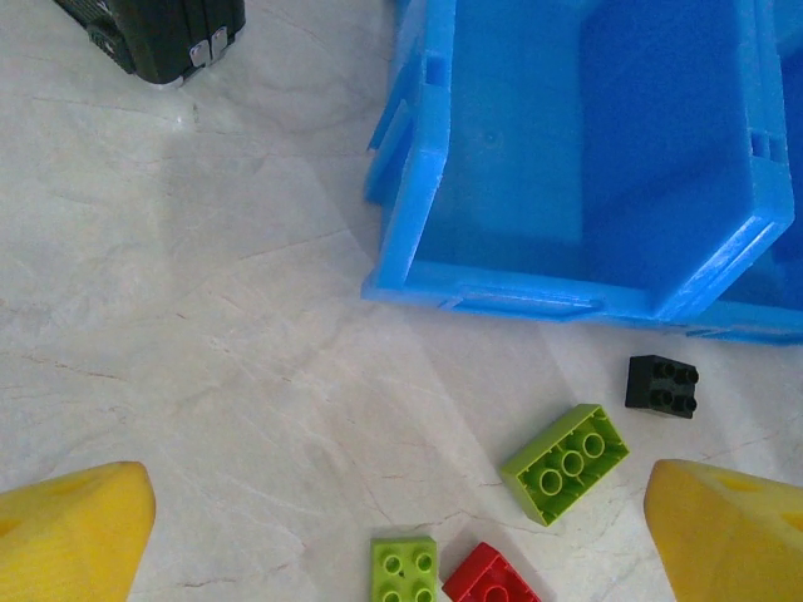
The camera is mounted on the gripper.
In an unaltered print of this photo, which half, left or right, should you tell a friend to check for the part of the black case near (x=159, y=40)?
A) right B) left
B
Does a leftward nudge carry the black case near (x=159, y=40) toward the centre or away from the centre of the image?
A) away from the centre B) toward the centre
A
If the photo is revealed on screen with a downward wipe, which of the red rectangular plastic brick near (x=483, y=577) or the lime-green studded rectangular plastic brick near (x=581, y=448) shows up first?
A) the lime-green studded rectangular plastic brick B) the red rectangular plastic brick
A
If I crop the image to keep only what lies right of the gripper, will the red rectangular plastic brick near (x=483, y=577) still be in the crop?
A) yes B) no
A
